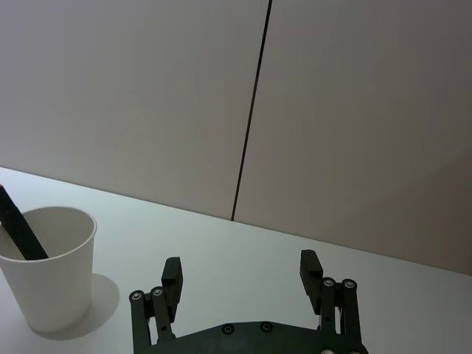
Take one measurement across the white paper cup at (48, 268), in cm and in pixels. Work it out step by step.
True size ≈ 12.9 cm
Endpoints: (48, 207), (48, 331)
Apparent size = 331 − 207 = 124 px
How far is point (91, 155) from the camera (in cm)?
53.1
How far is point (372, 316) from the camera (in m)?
0.387
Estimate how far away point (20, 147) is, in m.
0.551
